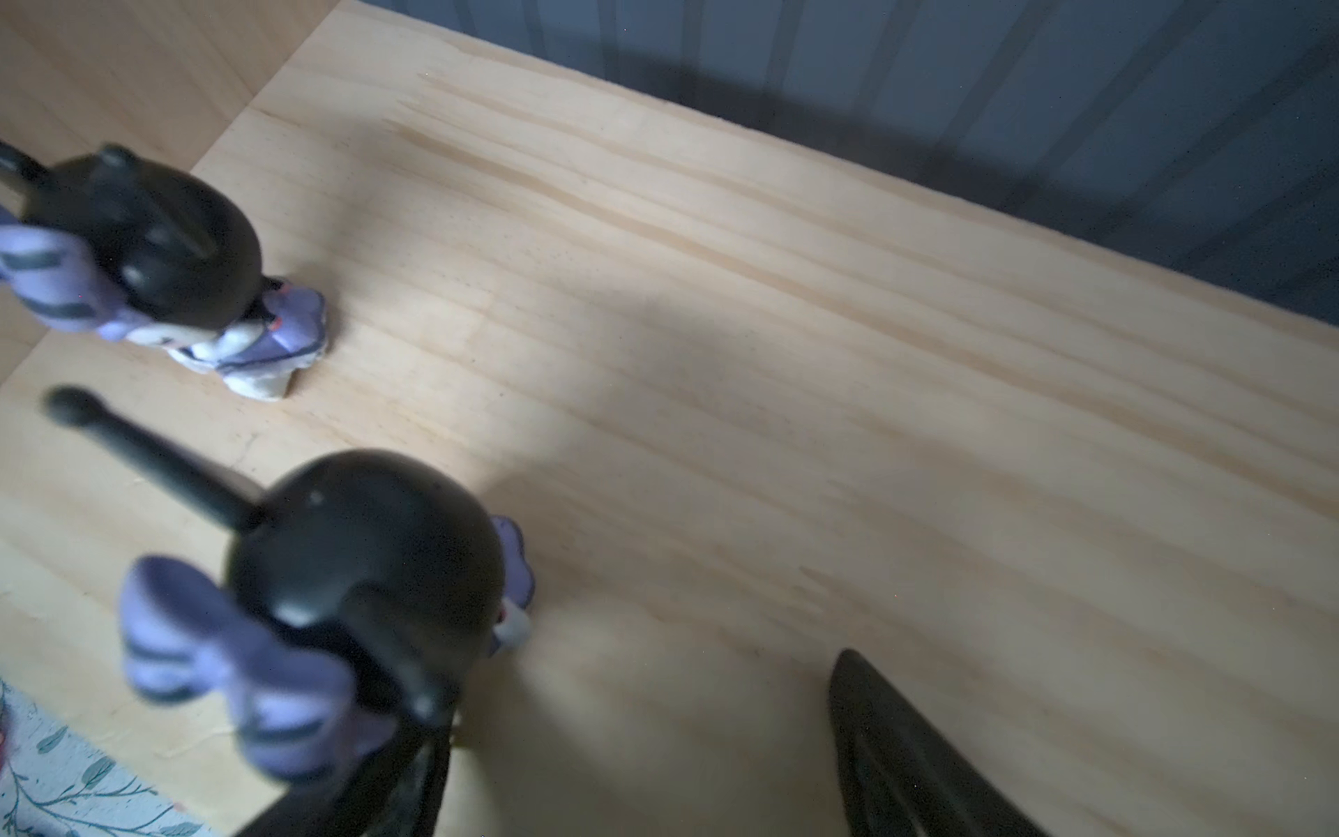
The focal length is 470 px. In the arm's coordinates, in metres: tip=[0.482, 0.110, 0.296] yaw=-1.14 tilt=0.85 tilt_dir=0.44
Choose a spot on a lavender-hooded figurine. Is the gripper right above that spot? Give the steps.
Lavender-hooded figurine: at (132, 251)
Where the gripper would land: (640, 671)
Offset right in the image ≈ -0.090 m
Offset up in the image ≈ 0.068 m
Image right, in the arm's axes = (cos(yaw), sin(yaw)) = (cos(-1.14), sin(-1.14)) = (0.418, -0.909)
Image up, in the arm's axes = (-sin(yaw), cos(yaw)) = (0.909, 0.418)
Move = offset right * image right + offset up * image up = -0.090 * (0.418, -0.909) + 0.068 * (0.909, 0.418) = (0.024, 0.110) m
Target = tip + move = (0.482, 0.110) + (0.024, 0.110) = (0.506, 0.220) m
Length of the move = sqrt(0.024^2 + 0.110^2) = 0.113 m
Lined up (within 0.02 m)? 0.113 >= 0.02, so no
